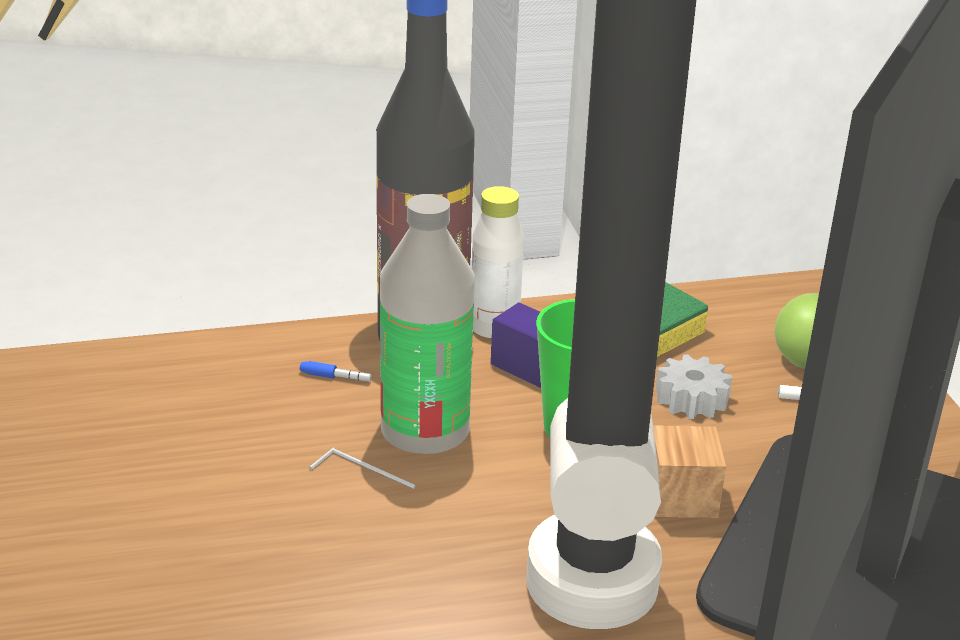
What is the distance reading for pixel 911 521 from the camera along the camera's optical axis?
96.2 cm

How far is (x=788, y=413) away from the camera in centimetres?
113.5

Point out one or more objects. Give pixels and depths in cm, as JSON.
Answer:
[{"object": "hex key", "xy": [362, 464], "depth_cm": 106.1}, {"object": "bottle", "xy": [496, 257], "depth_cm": 117.0}]

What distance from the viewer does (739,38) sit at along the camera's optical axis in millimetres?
2467

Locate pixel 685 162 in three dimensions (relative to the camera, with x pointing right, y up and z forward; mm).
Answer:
(366, 280, 2575)

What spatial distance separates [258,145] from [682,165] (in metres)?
1.066

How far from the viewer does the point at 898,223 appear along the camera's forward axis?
67.5 centimetres

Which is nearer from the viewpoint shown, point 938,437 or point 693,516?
point 693,516

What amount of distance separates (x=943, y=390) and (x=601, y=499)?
0.224 metres

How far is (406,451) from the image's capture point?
1.079 m

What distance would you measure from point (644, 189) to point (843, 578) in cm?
34.2

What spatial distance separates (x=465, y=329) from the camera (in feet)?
3.398

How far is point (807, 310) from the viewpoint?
115.8 centimetres

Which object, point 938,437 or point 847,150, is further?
point 938,437

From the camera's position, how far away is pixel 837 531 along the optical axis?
0.799m

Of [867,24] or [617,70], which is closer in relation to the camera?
[617,70]

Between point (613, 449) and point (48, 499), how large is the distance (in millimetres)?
417

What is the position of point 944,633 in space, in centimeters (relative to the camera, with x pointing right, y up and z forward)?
(29.6, -20.0, 92.2)
